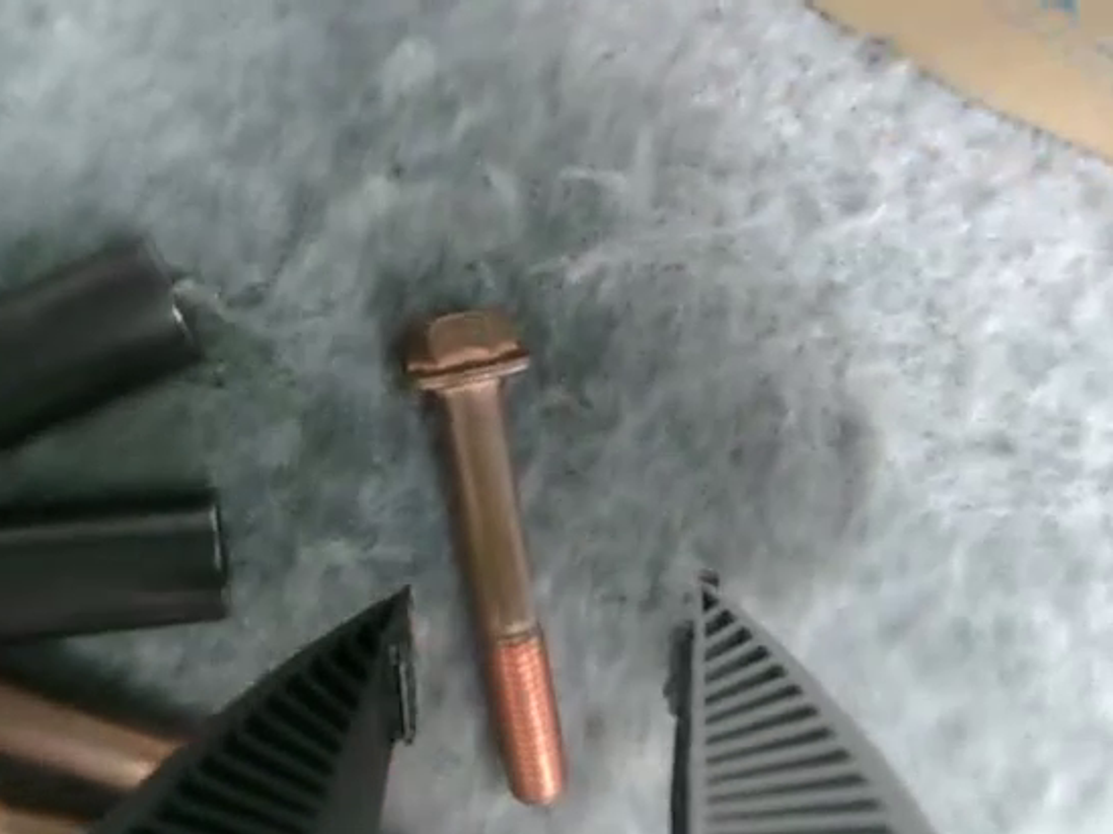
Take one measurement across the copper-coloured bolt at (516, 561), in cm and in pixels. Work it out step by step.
Actual span ~ 6.8 cm
Opposite edges: (456, 315), (563, 753)
Apparent span = sqrt((563 - 456)**2 + (753 - 315)**2) = 451 px
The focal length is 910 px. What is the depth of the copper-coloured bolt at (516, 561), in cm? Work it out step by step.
Depth = focal length * actual span / apparent span = 910 * 6.8 / 451 = 13.7 cm
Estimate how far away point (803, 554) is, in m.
0.153
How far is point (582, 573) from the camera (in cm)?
14.3
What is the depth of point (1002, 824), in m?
0.167
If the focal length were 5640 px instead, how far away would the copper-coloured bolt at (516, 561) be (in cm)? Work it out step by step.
Depth = focal length * actual span / apparent span = 5640 * 6.8 / 451 = 85.0 cm
